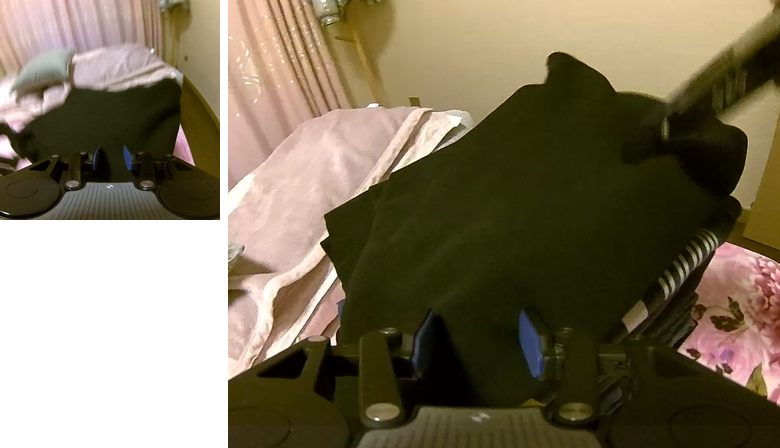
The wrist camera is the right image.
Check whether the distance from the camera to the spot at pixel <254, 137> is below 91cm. No.
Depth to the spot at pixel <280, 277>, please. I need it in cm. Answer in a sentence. The spot at pixel <280, 277> appears at a camera distance of 43.6cm.
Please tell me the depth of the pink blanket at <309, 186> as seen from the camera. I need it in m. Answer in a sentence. The camera is separated from the pink blanket at <309, 186> by 0.571m.
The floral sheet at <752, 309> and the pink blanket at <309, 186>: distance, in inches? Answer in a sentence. The distance of the floral sheet at <752, 309> from the pink blanket at <309, 186> is about 32.6in.
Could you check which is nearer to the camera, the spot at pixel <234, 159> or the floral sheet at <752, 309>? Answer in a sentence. The spot at pixel <234, 159> and the floral sheet at <752, 309> differ in depth, and the closer of them is the floral sheet at <752, 309>.
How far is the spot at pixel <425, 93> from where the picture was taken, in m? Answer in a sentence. Measured from the camera, the spot at pixel <425, 93> is 1.827m away.
